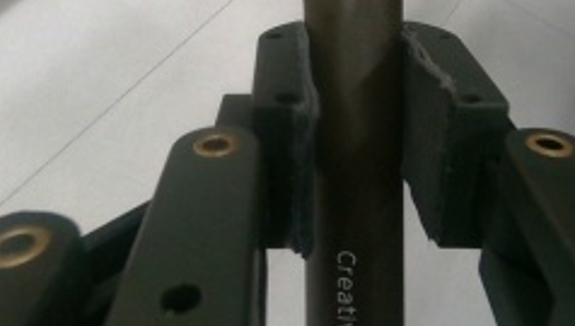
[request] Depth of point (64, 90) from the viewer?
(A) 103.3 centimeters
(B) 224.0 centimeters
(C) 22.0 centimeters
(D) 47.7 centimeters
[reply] C
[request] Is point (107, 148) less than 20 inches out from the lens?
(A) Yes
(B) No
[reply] A
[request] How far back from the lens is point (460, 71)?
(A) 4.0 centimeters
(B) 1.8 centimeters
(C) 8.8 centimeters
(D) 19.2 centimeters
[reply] C
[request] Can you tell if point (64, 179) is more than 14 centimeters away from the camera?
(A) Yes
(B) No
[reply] A
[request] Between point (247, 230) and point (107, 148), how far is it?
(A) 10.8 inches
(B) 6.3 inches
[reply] B
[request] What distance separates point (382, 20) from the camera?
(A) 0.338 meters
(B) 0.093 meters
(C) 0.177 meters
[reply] B
